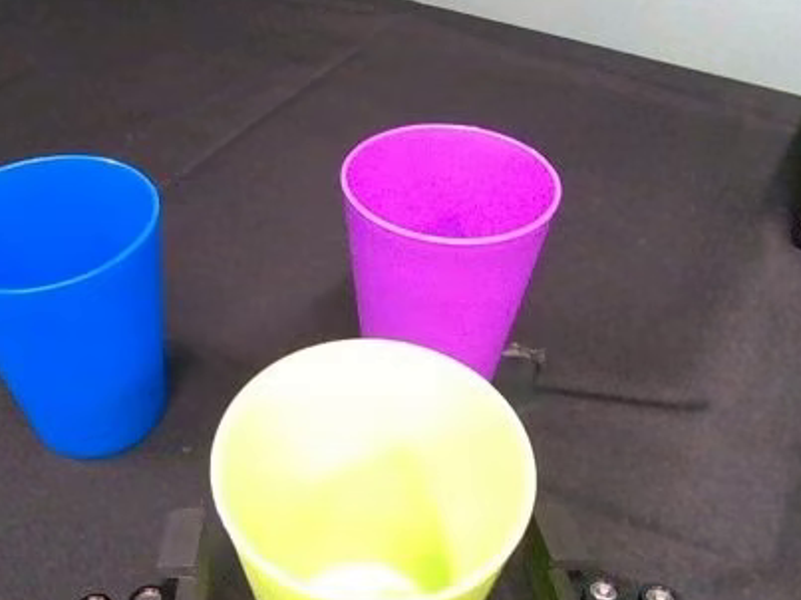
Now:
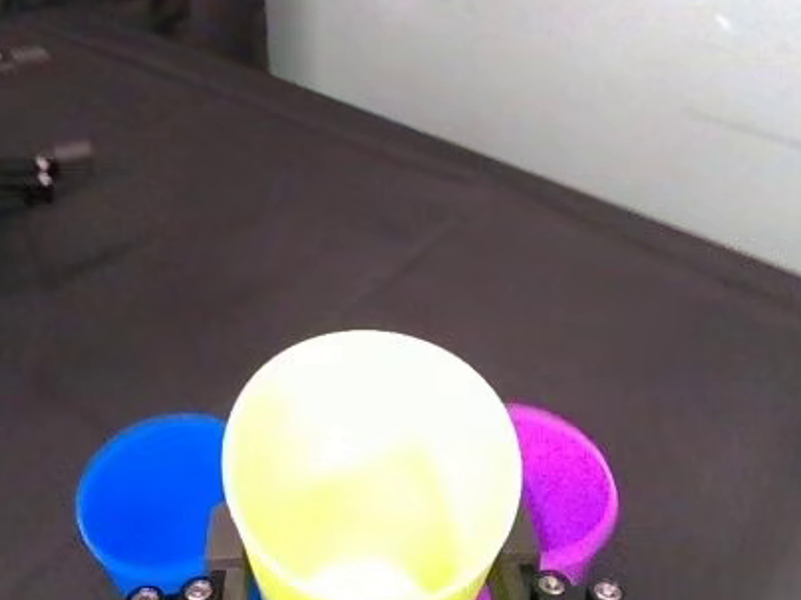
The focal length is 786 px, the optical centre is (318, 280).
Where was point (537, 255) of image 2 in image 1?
[446, 70]
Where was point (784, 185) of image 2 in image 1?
[680, 36]
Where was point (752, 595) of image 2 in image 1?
[700, 334]
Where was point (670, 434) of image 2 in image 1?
[600, 207]
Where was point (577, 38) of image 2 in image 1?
out of view
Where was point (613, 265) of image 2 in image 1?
[525, 74]
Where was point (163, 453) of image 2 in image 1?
[33, 201]
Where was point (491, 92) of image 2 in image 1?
out of view
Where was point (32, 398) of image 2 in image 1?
out of view
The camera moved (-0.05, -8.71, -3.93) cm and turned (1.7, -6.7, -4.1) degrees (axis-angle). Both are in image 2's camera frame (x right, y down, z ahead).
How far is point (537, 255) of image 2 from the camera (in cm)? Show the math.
Same point in image 1: (446, 70)
Lens distortion: small
With the camera's turn undone = (446, 70) rotated by (-1.7, 6.7, 4.1) degrees = (556, 103)
Disparity in y = 103 - 255 = -152 px
Pixels from centre = 103 - 280 = -177 px
Depth = (focal length · move down - pixels from centre · move ahead) / disparity = (786 · (-8.71) - (-177) · (-3.93)) / (-152) = (-6846.06 - 695.61) / (-152) = -7541.67 / (-152) = 49.6 cm
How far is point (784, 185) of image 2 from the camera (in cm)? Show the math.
Same point in image 1: (680, 36)
Lens distortion: small
With the camera's turn undone = (680, 36) rotated by (-1.7, 6.7, 4.1) degrees = (812, 78)
Disparity in y = 78 - 185 = -107 px
Pixels from centre = 78 - 280 = -202 px
Depth = (focal length · move down - pixels from centre · move ahead) / disparity = (786 · (-8.71) - (-202) · (-3.93)) / (-107) = (-6846.06 - 793.86) / (-107) = -7639.92 / (-107) = 71.4 cm
